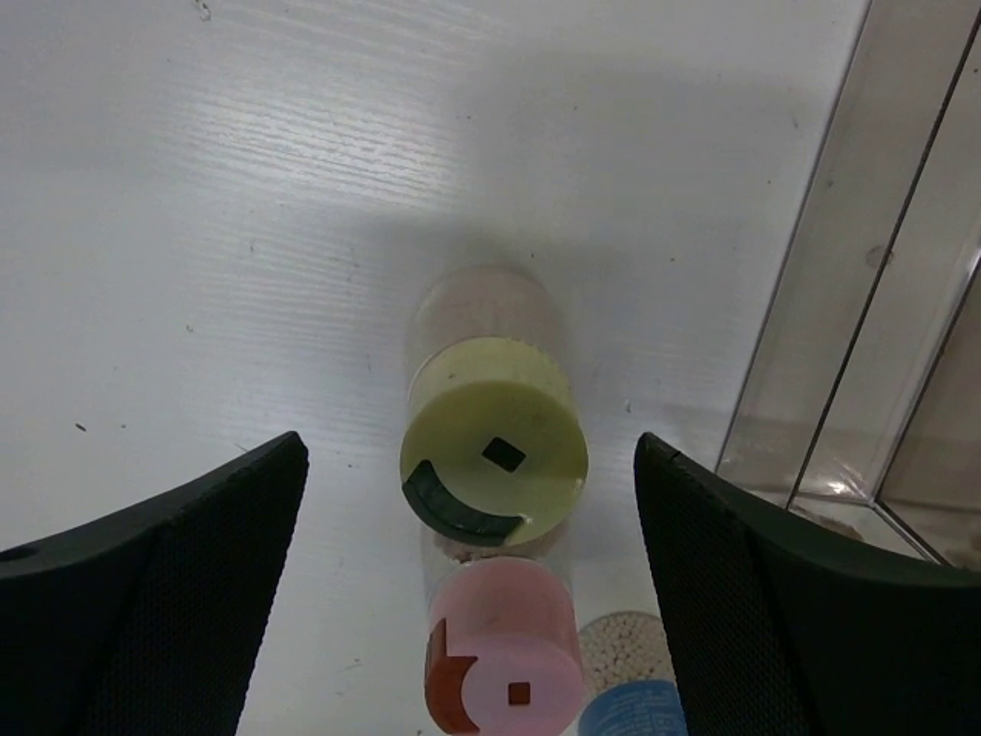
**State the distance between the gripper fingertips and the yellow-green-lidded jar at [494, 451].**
Looks like 0.8 centimeters.

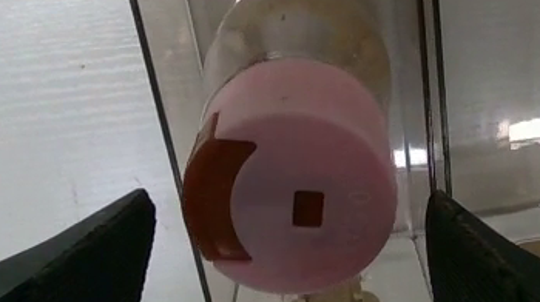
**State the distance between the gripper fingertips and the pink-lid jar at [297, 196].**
Looks like 2.1 centimeters.

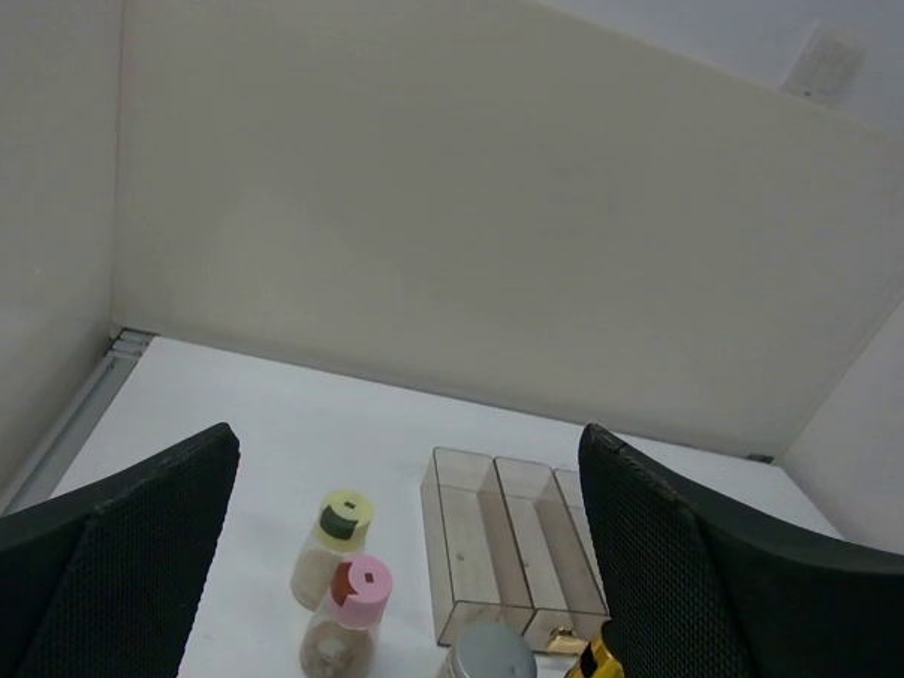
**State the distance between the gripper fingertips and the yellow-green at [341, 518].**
Looks like 37.9 centimeters.

